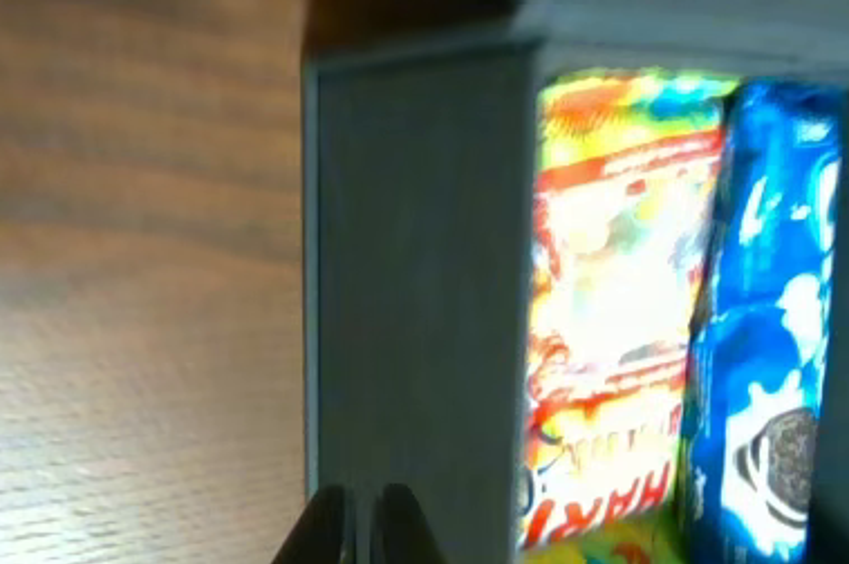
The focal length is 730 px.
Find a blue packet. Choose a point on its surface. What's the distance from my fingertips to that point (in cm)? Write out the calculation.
Where the fingertips would meet: pixel (352, 522), depth ≈ 9.5 cm
Blue packet: pixel (760, 327), depth ≈ 23.3 cm
Ahead = object depth - fingertip depth = 23.3 - 9.5 = 13.8 cm
Right of the fingertips ≈ 13.0 cm
Down from the fingertips ≈ -1.4 cm
Straight-line distance = sqrt(ahead^2 + right^2 + down^2) = sqrt(13.8^2 + 13.0^2 + (-1.4)^2) = 19.0 cm
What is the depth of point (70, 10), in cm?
15.2
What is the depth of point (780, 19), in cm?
14.0
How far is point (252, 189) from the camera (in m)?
0.179
